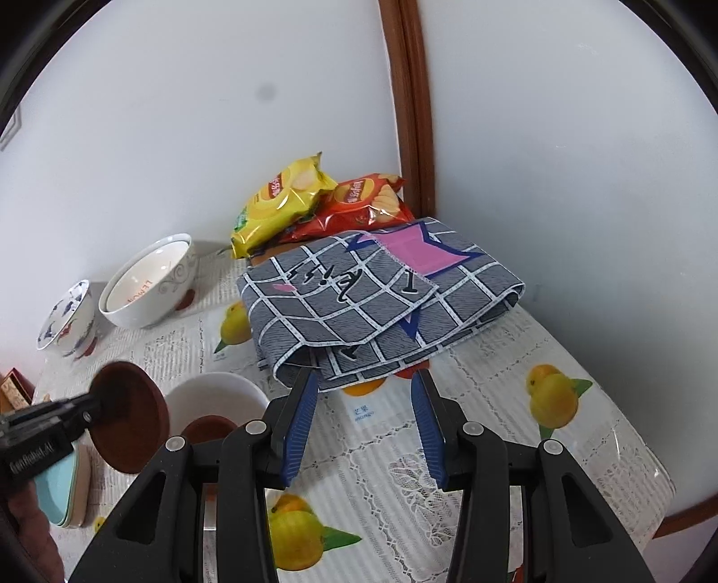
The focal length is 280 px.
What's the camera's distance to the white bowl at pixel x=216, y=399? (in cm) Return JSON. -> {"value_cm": 18.8}
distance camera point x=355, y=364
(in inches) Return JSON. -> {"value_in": 8.8}
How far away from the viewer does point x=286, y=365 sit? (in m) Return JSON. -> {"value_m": 0.213}
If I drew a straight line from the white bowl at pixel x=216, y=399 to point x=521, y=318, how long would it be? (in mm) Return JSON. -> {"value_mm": 301}
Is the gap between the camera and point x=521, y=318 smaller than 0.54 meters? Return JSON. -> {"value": true}
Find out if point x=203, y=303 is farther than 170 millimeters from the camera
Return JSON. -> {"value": true}
